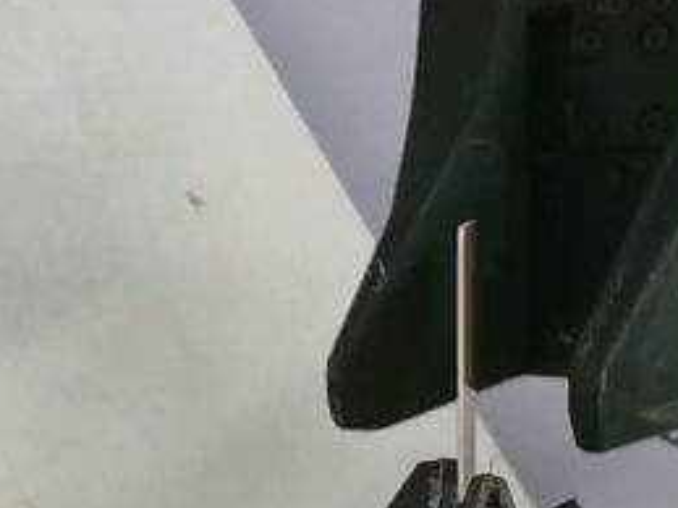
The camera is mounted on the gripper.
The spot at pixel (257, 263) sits 24.8 in from the camera.
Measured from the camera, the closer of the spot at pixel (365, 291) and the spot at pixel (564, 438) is the spot at pixel (365, 291).
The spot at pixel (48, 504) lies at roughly 16.5 in from the camera.
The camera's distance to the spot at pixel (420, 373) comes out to 7.3 in.
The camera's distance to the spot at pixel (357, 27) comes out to 30.9 in.
